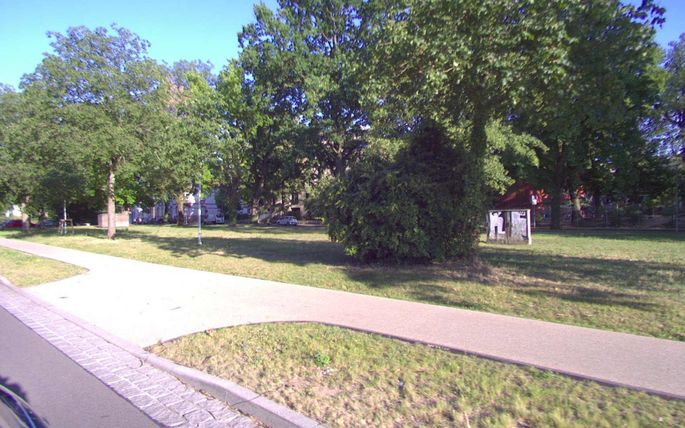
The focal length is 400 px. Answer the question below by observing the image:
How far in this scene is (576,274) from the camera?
779 centimetres

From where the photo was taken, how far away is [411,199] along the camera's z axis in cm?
863

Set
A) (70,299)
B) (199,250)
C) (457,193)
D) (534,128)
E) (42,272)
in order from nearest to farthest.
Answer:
(70,299) → (534,128) → (457,193) → (42,272) → (199,250)

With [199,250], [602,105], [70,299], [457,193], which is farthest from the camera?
[199,250]

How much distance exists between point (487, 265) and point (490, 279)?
0.81m

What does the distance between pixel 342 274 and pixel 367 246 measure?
3.45 feet

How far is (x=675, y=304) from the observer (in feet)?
17.6

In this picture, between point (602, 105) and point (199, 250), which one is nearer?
point (602, 105)

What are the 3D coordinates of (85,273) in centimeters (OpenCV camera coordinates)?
(-700, 160, 1095)

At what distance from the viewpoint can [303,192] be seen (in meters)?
71.9

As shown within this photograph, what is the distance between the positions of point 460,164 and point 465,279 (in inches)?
136

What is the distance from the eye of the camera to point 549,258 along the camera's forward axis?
10427 mm

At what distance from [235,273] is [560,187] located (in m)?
24.3

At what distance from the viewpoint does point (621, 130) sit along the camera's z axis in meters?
24.9

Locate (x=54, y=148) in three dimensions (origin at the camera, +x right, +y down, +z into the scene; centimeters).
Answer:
(-1385, -306, 1935)

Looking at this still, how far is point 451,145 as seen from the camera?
10.0 metres

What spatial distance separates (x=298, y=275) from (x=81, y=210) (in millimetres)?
63943

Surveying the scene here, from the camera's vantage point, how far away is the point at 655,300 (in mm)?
5603

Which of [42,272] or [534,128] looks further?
[42,272]

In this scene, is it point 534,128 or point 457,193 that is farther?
point 457,193

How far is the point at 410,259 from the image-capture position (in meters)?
9.24

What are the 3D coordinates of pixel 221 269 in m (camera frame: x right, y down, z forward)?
(-3.27, 1.47, 10.77)

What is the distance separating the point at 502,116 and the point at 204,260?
9.61 meters
